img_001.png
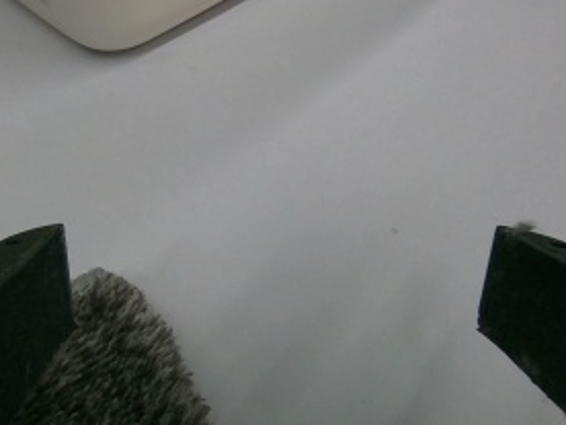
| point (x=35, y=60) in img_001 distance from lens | 0.241 m |
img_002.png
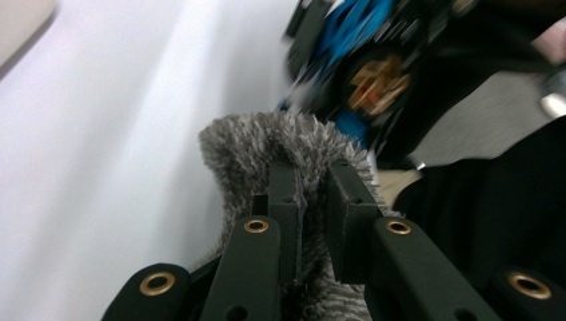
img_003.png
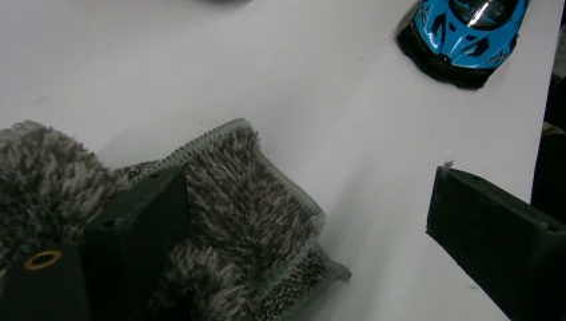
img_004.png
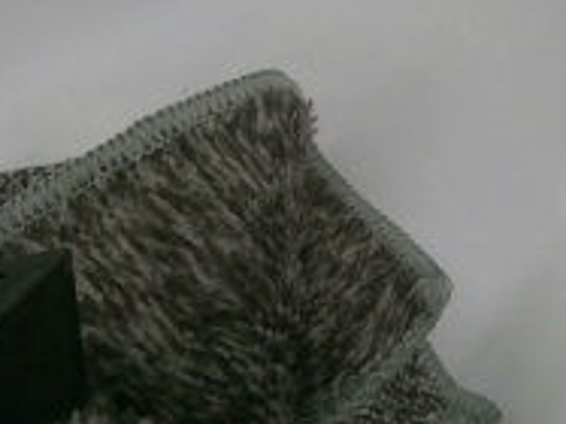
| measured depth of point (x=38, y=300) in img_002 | 0.143 m |
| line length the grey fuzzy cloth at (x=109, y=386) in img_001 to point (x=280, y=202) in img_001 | 0.094 m |
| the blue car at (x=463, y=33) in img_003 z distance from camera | 0.187 m |
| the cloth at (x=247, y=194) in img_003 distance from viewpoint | 0.118 m |
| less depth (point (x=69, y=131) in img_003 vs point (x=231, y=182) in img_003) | Point (x=231, y=182) in img_003 |
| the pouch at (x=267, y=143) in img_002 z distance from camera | 0.109 m |
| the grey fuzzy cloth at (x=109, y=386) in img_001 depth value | 0.111 m |
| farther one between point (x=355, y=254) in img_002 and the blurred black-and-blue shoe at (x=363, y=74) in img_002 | The blurred black-and-blue shoe at (x=363, y=74) in img_002 |
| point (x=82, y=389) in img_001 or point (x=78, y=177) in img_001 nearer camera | Point (x=82, y=389) in img_001 |
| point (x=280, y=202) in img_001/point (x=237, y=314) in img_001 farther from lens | Point (x=280, y=202) in img_001 |
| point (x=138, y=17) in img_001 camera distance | 0.223 m |
